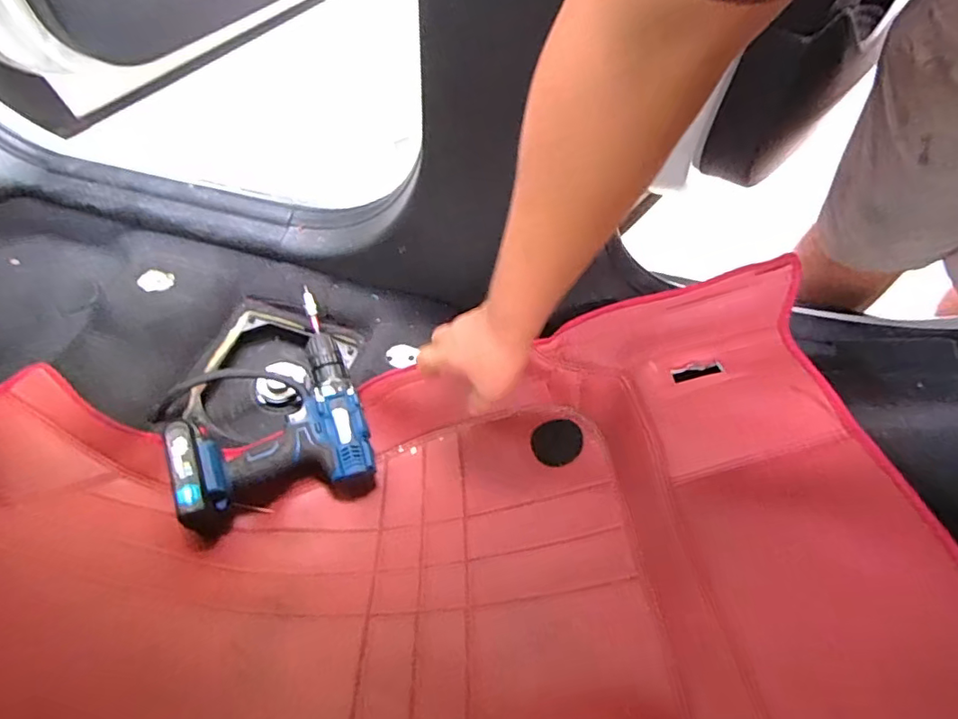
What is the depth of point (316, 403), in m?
0.611
